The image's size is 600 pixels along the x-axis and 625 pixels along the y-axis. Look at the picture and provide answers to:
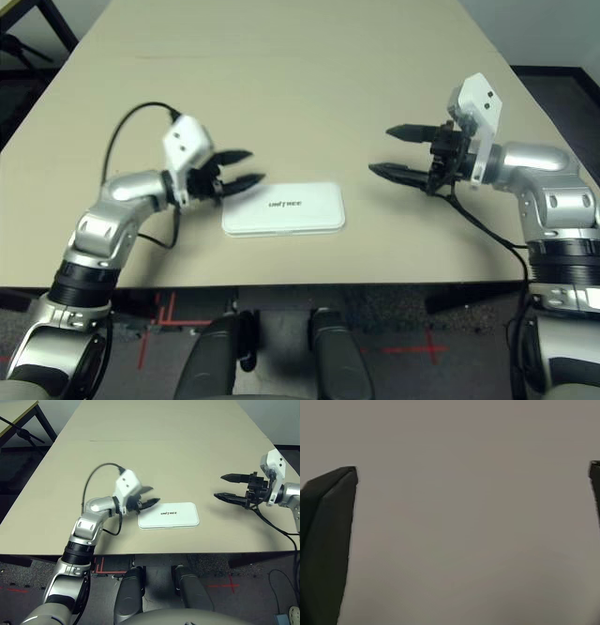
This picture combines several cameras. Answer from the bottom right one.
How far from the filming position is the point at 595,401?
0.276 metres

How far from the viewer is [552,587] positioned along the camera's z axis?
0.197 m

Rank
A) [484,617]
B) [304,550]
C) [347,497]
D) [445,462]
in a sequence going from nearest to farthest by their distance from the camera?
[304,550] → [347,497] → [484,617] → [445,462]

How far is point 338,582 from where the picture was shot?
0.106m

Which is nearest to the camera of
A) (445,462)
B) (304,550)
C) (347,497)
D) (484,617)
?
(304,550)

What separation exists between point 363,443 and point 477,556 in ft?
0.330

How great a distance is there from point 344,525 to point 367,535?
0.349 ft

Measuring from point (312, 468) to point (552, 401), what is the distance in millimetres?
152

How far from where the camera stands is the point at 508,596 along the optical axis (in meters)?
0.195

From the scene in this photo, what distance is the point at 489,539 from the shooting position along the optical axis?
214 mm

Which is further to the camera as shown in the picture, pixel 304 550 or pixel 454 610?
pixel 454 610

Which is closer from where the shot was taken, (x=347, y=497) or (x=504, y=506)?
(x=347, y=497)

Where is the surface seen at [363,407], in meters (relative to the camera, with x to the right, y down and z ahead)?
(-0.056, -0.067, 0.277)

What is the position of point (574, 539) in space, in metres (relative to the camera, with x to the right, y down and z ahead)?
(0.058, 0.012, 0.211)

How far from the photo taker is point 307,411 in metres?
0.276

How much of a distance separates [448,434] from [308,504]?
6.77 inches

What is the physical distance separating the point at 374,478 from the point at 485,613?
0.313 feet

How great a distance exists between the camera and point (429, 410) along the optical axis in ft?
0.896

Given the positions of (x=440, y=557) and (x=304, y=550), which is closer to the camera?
(x=304, y=550)

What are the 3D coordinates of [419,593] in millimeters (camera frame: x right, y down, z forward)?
(-14, 35, 198)

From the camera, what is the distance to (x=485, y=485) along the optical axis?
0.770ft

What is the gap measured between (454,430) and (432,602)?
109 millimetres

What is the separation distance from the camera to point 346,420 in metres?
0.270
